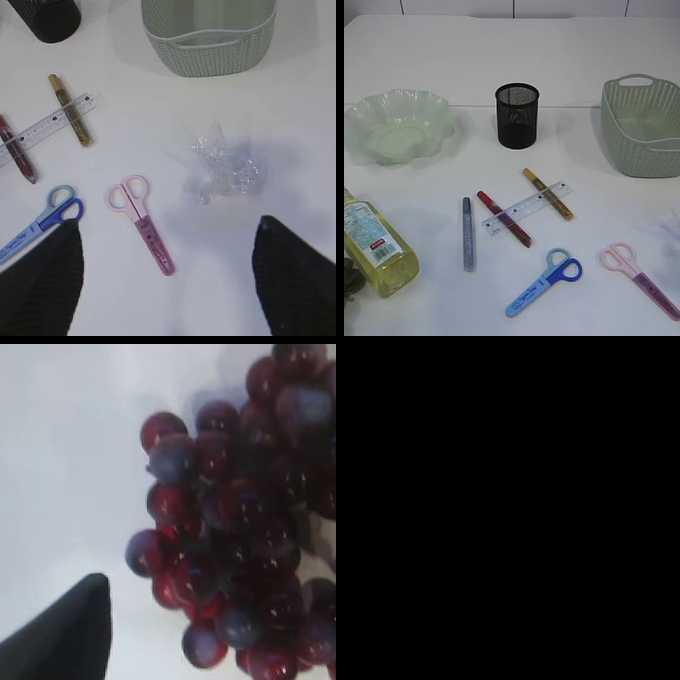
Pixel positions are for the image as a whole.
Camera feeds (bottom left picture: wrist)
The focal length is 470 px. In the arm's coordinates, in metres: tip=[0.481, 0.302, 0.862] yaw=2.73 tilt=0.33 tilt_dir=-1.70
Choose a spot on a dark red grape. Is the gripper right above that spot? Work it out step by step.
Dark red grape: at (284, 533)
Spot straight below the gripper: (247, 559)
Error right in the picture ≈ 0.014 m
Error up in the picture ≈ 0.011 m
Picture right, in the arm's axes = (cos(yaw), sin(yaw)) = (cos(2.73), sin(2.73)) = (-0.916, 0.400)
Picture up, in the arm's axes = (-sin(yaw), cos(yaw)) = (-0.400, -0.916)
Move = error right × picture right + error up × picture up = 0.014 × (-0.916, 0.400) + 0.011 × (-0.400, -0.916) = (-0.017, -0.004) m
New position = tip + move = (0.481, 0.302) + (-0.017, -0.004) = (0.464, 0.298) m
Length of the move = √((-0.017)² + (-0.004)²) = 0.017 m
Lined up (within 0.02 m)? 0.017 < 0.02, so yes
